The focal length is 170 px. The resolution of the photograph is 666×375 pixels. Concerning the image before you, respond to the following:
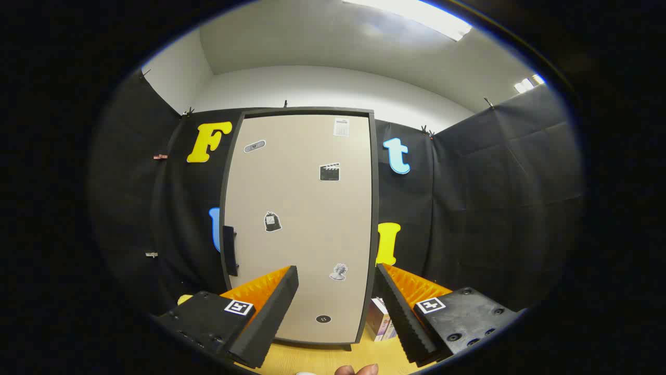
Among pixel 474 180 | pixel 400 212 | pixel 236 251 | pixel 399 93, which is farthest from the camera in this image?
pixel 399 93

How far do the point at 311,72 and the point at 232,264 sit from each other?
159.0 cm

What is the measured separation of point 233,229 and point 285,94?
1172mm

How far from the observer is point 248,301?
3.08 inches

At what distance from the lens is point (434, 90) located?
1313mm

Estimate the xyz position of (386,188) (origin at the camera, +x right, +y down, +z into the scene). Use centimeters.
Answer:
(27.8, -3.6, 95.4)

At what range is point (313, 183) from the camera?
37.4 centimetres

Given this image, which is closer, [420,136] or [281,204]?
[281,204]

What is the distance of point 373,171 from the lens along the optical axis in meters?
0.38

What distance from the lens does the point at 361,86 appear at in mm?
1155

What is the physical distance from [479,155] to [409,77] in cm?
124.3

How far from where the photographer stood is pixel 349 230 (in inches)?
14.24

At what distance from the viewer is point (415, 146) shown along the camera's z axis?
101.3cm

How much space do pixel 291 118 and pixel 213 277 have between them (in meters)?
0.97

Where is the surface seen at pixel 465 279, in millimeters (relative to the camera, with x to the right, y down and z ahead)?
(687, 527, 602)

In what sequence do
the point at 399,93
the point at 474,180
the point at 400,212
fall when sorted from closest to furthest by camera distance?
1. the point at 474,180
2. the point at 400,212
3. the point at 399,93

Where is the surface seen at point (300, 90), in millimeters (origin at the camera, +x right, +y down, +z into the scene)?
(-284, -897, 1045)

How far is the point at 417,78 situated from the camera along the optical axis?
1192 mm

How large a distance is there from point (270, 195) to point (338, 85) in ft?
4.18

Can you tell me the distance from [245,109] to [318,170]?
0.89 meters

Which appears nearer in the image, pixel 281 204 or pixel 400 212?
pixel 281 204

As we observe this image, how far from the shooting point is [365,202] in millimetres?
372

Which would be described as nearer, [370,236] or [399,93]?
[370,236]
